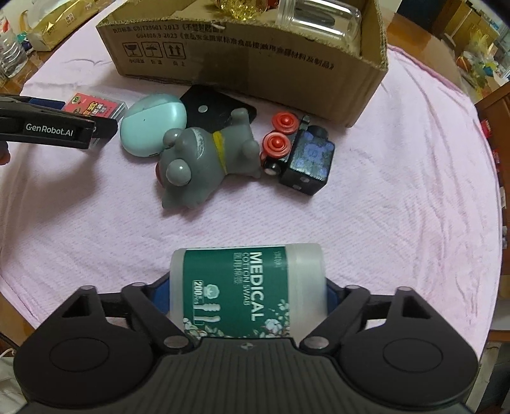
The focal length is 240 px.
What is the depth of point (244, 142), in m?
0.14
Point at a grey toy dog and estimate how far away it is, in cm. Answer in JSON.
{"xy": [195, 160], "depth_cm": 13.4}
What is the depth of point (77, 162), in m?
0.17
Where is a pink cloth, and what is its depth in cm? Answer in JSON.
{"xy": [408, 210], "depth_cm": 17.1}
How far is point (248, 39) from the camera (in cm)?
12.9
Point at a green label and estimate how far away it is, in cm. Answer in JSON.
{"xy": [234, 291], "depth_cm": 10.4}
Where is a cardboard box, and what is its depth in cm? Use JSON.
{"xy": [195, 45], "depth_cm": 14.5}
